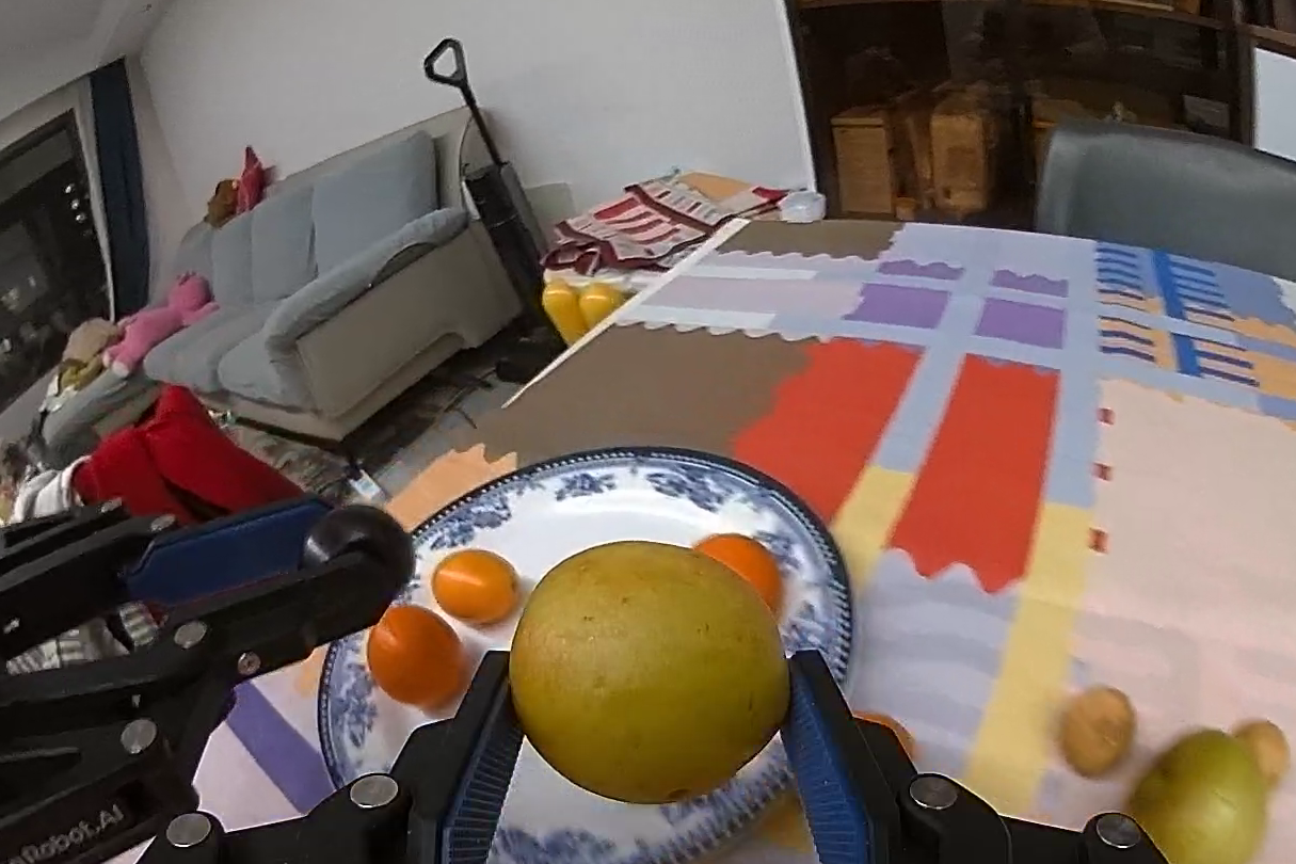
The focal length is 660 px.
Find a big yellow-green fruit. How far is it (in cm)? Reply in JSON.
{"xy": [651, 681], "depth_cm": 9.4}
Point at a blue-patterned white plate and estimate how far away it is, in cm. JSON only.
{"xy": [562, 845], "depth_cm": 17.8}
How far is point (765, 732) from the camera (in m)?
0.101
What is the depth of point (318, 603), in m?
0.129
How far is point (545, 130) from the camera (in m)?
1.749
